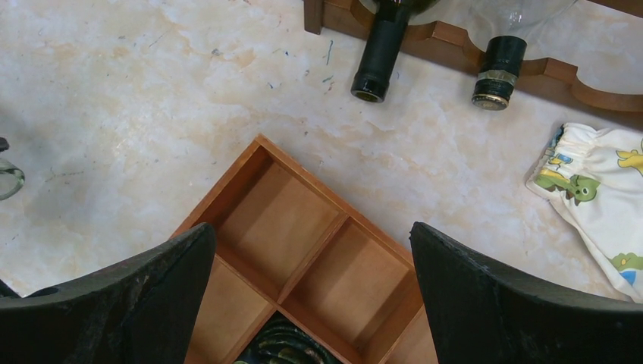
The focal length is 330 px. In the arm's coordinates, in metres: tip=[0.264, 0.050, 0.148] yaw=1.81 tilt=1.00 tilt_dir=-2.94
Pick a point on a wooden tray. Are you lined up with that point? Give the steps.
Wooden tray: at (308, 265)
Where the gripper would land if it went straight down: (307, 228)
Error right in the picture ~ 0.001 m
Error up in the picture ~ -0.026 m
Picture right, in the arm's axes = (cos(yaw), sin(yaw)) = (cos(1.81), sin(1.81)) = (-0.237, 0.972)
Picture up, in the arm's axes = (-sin(yaw), cos(yaw)) = (-0.972, -0.237)
Move = error right * picture right + error up * picture up = 0.001 * (-0.237, 0.972) + (-0.026) * (-0.972, -0.237) = (0.025, 0.007) m
Goal = tip + move = (0.264, 0.050) + (0.025, 0.007) = (0.289, 0.057) m
Length of the move = sqrt(0.025**2 + 0.007**2) = 0.026 m
Lined up (within 0.02 m)? 0.026 >= 0.02, so no
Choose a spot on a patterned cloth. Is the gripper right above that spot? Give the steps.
Patterned cloth: at (588, 174)
Where the gripper would land if it went straight down: (307, 228)
Error right in the picture ~ 0.234 m
Error up in the picture ~ 0.044 m
Picture right, in the arm's axes = (cos(yaw), sin(yaw)) = (cos(1.81), sin(1.81)) = (-0.237, 0.972)
Picture up, in the arm's axes = (-sin(yaw), cos(yaw)) = (-0.972, -0.237)
Move = error right * picture right + error up * picture up = 0.234 * (-0.237, 0.972) + 0.044 * (-0.972, -0.237) = (-0.098, 0.217) m
Goal = tip + move = (0.264, 0.050) + (-0.098, 0.217) = (0.166, 0.267) m
Length of the move = sqrt((-0.098)**2 + 0.217**2) = 0.238 m
Lined up (within 0.02 m)? 0.238 >= 0.02, so no
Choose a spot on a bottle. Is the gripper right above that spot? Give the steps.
Bottle: at (378, 43)
Where the gripper would land if it went straight down: (307, 228)
Error right in the picture ~ 0.055 m
Error up in the picture ~ 0.144 m
Picture right, in the arm's axes = (cos(yaw), sin(yaw)) = (cos(1.81), sin(1.81)) = (-0.237, 0.972)
Picture up, in the arm's axes = (-sin(yaw), cos(yaw)) = (-0.972, -0.237)
Move = error right * picture right + error up * picture up = 0.055 * (-0.237, 0.972) + 0.144 * (-0.972, -0.237) = (-0.153, 0.019) m
Goal = tip + move = (0.264, 0.050) + (-0.153, 0.019) = (0.111, 0.069) m
Length of the move = sqrt((-0.153)**2 + 0.019**2) = 0.154 m
Lined up (within 0.02 m)? 0.154 >= 0.02, so no
